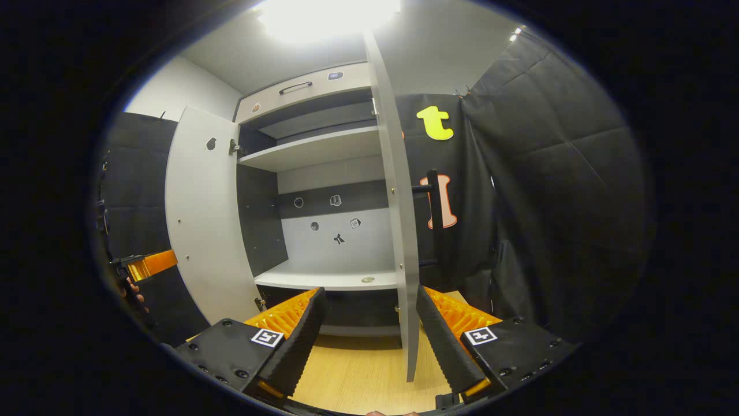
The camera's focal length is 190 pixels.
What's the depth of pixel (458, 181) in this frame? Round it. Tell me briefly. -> The photo places pixel (458, 181) at a depth of 91 cm.
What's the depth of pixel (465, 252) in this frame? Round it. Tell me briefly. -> The photo places pixel (465, 252) at a depth of 90 cm.
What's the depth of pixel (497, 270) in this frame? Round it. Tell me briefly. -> The photo places pixel (497, 270) at a depth of 80 cm.
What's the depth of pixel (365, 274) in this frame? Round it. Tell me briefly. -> The photo places pixel (365, 274) at a depth of 58 cm.
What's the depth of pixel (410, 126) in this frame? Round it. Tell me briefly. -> The photo places pixel (410, 126) at a depth of 94 cm.
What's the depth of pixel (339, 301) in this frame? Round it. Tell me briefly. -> The photo places pixel (339, 301) at a depth of 64 cm.
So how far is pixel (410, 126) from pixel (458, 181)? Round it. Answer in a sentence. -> Pixel (458, 181) lies at a distance from pixel (410, 126) of about 44 cm.
